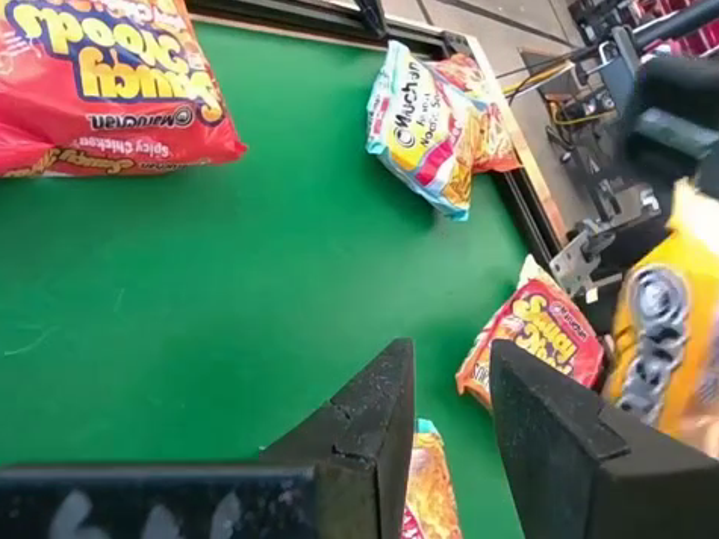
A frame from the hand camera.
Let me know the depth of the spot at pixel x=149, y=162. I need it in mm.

242 mm

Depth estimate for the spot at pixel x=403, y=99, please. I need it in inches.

16.3 in

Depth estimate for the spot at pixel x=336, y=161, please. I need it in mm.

373 mm

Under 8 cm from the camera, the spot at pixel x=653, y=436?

Yes

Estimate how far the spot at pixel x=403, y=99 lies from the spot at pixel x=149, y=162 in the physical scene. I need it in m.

0.240 m

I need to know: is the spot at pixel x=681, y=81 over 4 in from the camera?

Yes

